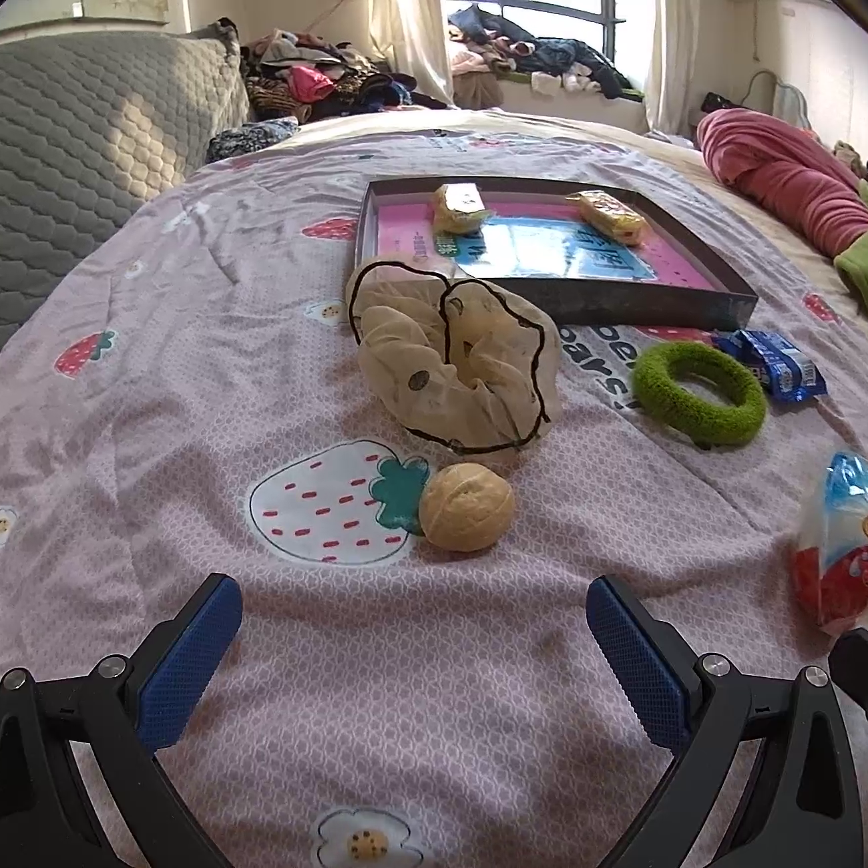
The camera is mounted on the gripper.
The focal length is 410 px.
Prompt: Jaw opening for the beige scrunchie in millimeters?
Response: roughly 85 mm

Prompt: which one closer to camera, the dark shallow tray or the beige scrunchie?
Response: the beige scrunchie

